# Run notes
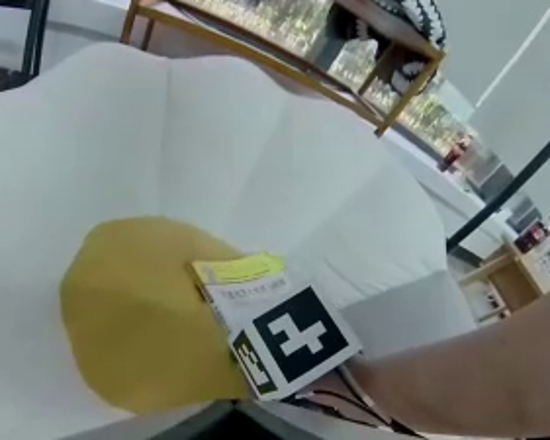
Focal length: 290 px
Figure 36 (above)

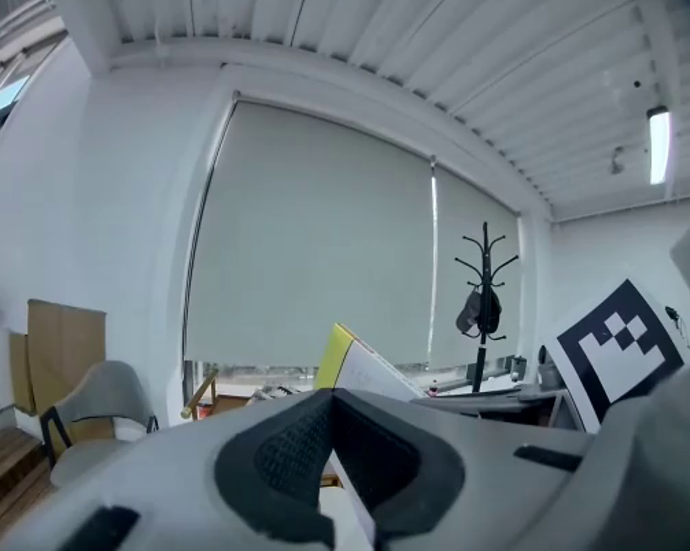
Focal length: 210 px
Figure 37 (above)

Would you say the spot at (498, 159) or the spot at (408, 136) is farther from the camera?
The spot at (498, 159) is more distant.
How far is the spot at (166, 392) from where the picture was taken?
716 mm, roughly.
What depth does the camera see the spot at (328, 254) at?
About 1326 mm.
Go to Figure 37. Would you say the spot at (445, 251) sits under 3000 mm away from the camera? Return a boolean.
true
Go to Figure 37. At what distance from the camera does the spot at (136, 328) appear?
701 mm from the camera.
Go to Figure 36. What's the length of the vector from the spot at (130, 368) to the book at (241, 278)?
I'd say 253 mm.
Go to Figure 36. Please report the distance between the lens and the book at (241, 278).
Estimated at 489 mm.
